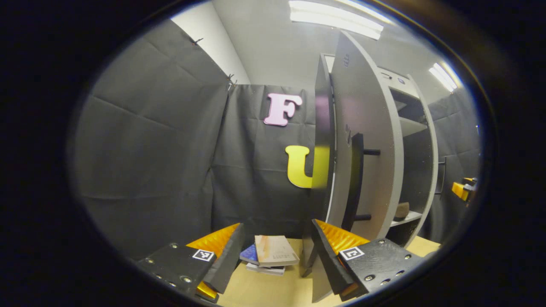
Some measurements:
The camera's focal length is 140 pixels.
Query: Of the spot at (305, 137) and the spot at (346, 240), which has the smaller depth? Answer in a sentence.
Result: In the depth comparison of the spot at (305, 137) and the spot at (346, 240), the closer one is the spot at (346, 240).
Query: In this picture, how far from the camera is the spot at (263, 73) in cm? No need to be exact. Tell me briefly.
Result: The spot at (263, 73) is at a depth of 237 cm.
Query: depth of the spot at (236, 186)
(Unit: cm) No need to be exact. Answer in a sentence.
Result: The spot at (236, 186) lies at roughly 90 cm from the camera.
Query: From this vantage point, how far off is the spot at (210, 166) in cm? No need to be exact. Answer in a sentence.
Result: Along the camera's viewing axis, the spot at (210, 166) is 91 cm out.
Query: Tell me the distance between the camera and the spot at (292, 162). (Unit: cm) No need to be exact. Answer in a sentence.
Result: The spot at (292, 162) has a depth from the camera of 96 cm.
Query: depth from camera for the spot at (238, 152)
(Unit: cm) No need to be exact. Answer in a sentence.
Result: In this image, the depth of the spot at (238, 152) is roughly 96 cm.
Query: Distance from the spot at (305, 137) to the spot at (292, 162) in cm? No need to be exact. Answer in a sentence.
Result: The actual distance between the spot at (292, 162) and the spot at (305, 137) is close to 25 cm.
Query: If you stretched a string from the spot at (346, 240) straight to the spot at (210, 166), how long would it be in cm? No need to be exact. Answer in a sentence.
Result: Taking depth into account, the spot at (346, 240) and the spot at (210, 166) are 97 cm apart.
